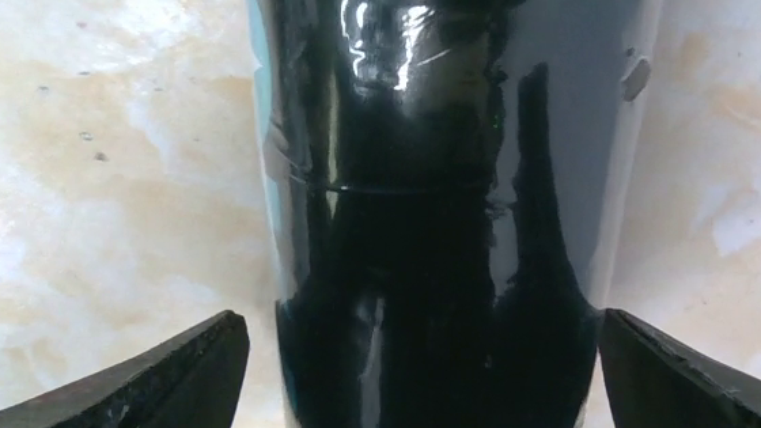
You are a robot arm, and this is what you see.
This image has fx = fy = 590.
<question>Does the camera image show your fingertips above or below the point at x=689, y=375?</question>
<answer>above</answer>
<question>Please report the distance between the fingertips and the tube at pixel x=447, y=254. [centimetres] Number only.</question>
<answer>5.0</answer>
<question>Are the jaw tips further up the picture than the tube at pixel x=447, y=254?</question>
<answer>no</answer>
